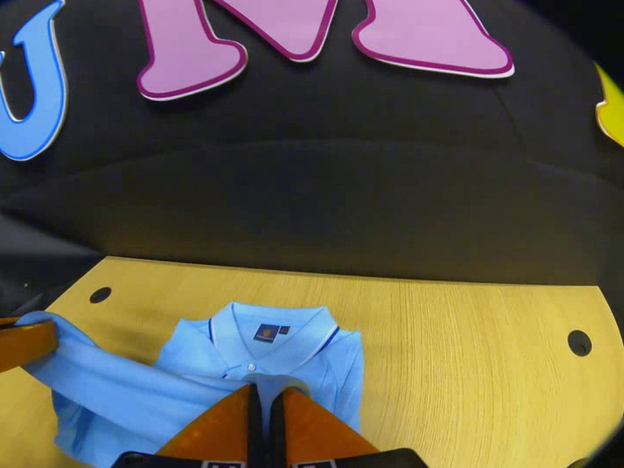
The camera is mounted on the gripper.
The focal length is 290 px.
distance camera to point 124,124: 24.8 centimeters
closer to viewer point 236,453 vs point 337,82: point 236,453
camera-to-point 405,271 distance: 40.0 centimeters
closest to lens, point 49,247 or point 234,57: point 234,57
